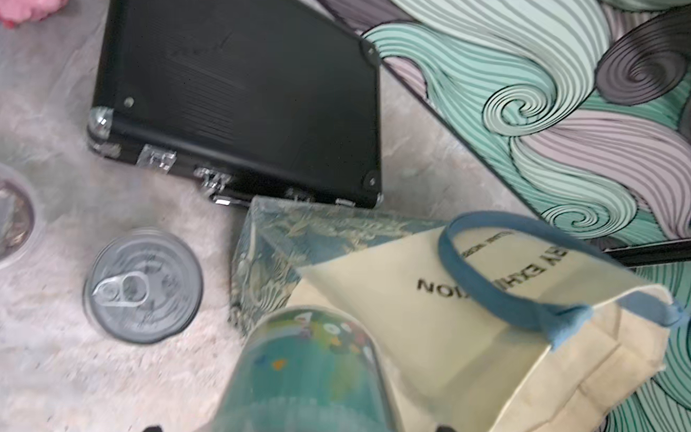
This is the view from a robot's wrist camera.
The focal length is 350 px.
A string stretched from the spot at <1, 411> to the spot at <410, 60> would measure 64.1 cm.
The spot at <144, 367> lies at a distance from the spot at <598, 334> of about 40.4 cm.
Looking through the camera, the spot at <134, 362> is about 26.6 cm away.
The depth at the spot at <184, 53> is 29.4 cm.
The direct distance between the spot at <184, 53> and the spot at <463, 308> works out to 28.9 cm.
